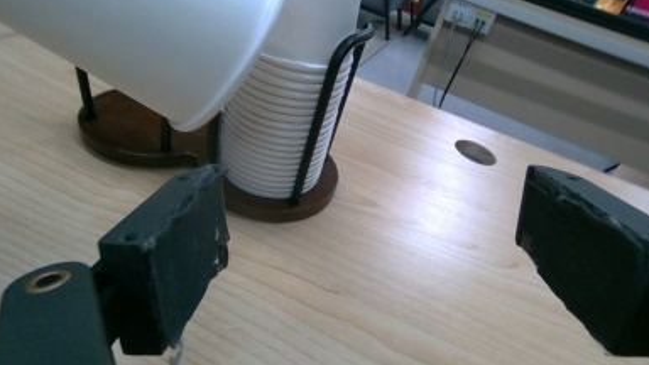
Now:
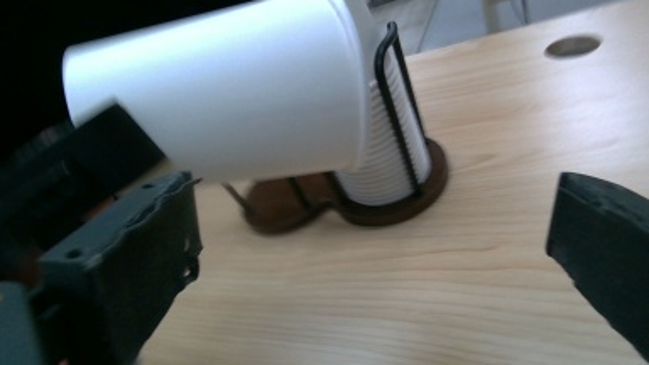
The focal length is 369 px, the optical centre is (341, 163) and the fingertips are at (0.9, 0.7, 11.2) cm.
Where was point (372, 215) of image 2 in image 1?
[235, 198]
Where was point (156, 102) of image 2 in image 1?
out of view
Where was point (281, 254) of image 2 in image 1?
[101, 184]
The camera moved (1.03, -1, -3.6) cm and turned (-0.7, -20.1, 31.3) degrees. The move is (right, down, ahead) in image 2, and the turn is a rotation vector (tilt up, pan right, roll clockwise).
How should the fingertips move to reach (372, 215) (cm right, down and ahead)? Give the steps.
Match in image 1: (235, 198)
Lens distortion: small
Corrected for the turn = (235, 198) rotated by (0.7, 20.1, -31.3) degrees = (392, 207)
Parallax in x = 392 - 372 = 20 px
Pixels from centre = 392 - 341 = 51 px
Depth = (focal length * move right - pixels from centre * move ahead) / parallax = (369 * 1.03 - 51 * (-3.6)) / 20 = (380.07 - (-183.6)) / 20 = 563.67 / 20 = 28.2 cm
Right of the camera = (x - centre x) * depth / focal length = (372 - 341) * 28.2 / 369 = 2.4 cm
Down from the camera = (y - centre y) * depth / focal length = (215 - 163) * 28.2 / 369 = 4.0 cm
Offset = (right, down, depth) - fingertips = (2.4, 4.0, 28.2) - (0.9, 0.7, 11.2) = (1.5, 3.3, 17.0) cm
If I closed now, would that point be between the fingertips? no
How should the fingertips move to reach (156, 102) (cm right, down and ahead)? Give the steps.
Match in image 1: out of view, so can't triangulate
Estimated depth: about 11.2 cm
Right of the camera = (x - centre x) * depth / focal length = (156 - 341) * 11.2 / 369 = -5.6 cm
Down from the camera = (y - centre y) * depth / focal length = (102 - 163) * 11.2 / 369 = -1.9 cm
Offset = (right, down, depth) - fingertips = (-5.6, -1.9, 11.2) - (0.9, 0.7, 11.2) = (-6.5, -2.6, 0.0) cm
If I closed now, would that point be between the fingertips? no
